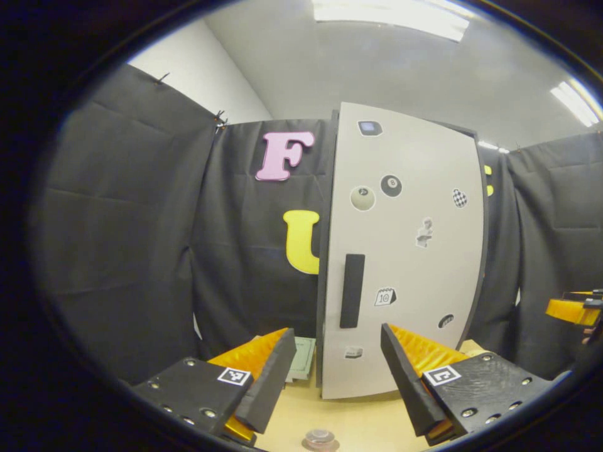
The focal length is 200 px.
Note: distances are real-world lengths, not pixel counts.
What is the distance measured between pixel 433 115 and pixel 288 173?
2.555m

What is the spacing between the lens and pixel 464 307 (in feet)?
1.014

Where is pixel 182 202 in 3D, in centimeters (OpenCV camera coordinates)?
(-63.3, -13.9, 91.7)

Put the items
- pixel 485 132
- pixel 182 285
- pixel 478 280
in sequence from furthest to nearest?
pixel 485 132, pixel 182 285, pixel 478 280

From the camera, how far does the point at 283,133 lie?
1054mm

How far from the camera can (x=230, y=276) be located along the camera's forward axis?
0.943m

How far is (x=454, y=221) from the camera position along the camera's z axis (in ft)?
1.039

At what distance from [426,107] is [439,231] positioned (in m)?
2.782

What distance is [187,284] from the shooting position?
2.916 ft

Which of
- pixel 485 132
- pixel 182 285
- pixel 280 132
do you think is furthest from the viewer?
pixel 485 132

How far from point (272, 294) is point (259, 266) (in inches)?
6.50

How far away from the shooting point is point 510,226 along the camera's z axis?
657 millimetres

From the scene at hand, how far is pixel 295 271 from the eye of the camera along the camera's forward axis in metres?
0.922

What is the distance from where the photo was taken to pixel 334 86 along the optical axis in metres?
2.066

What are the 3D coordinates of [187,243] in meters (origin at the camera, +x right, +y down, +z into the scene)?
(-0.616, 0.098, 0.947)

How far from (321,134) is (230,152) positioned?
0.542 metres

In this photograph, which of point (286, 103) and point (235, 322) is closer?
point (235, 322)

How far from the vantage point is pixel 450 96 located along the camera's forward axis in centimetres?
149.4

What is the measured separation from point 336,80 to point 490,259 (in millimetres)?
2762

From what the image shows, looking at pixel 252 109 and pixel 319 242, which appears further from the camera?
pixel 252 109

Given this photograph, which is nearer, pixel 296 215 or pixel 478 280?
pixel 478 280

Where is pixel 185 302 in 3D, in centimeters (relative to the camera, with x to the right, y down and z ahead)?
(-62.2, 43.5, 84.5)

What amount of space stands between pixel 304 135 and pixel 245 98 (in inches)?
70.35
